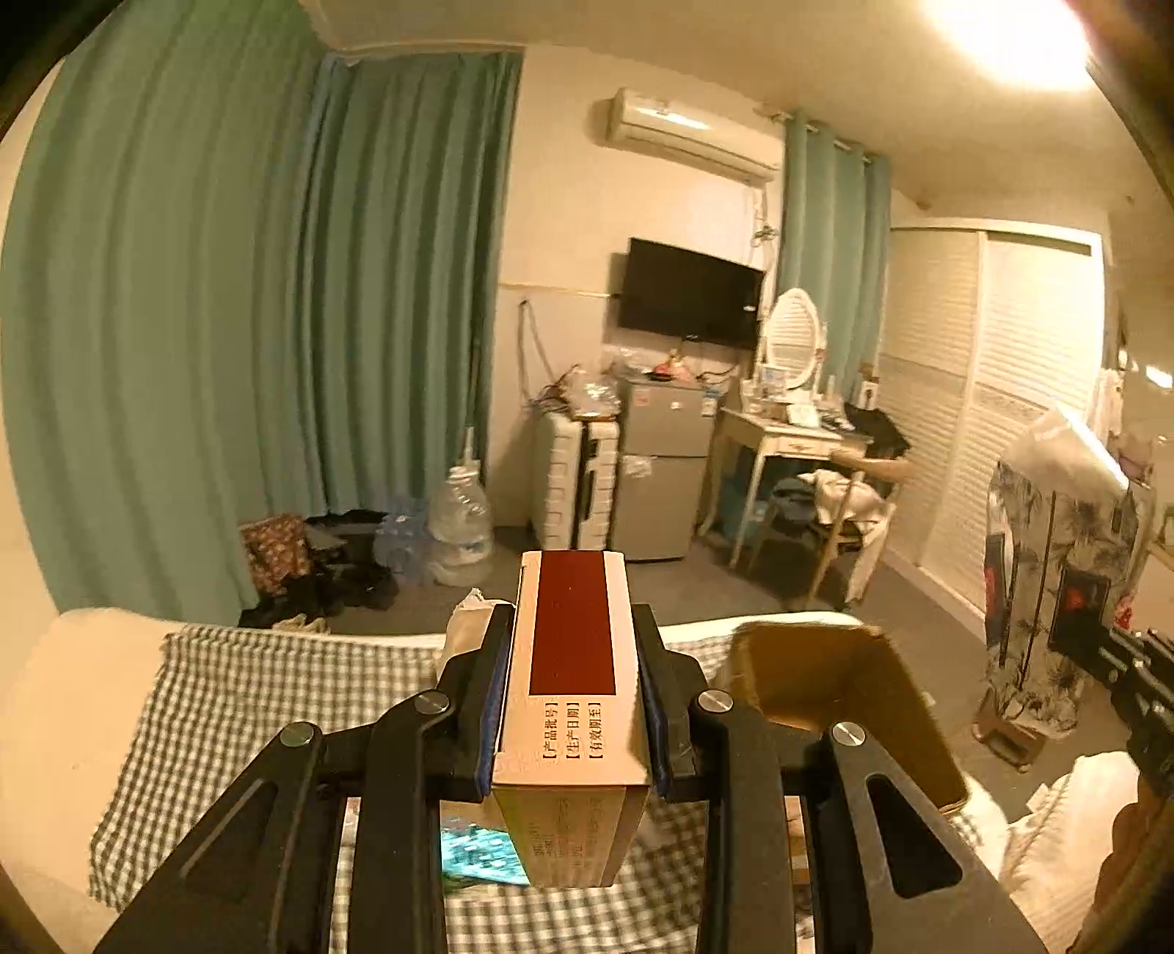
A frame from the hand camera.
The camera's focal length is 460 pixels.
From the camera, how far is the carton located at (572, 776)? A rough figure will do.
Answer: 7 cm
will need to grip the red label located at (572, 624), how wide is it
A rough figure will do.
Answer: 2 cm
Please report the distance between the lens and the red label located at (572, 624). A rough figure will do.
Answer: 11 cm
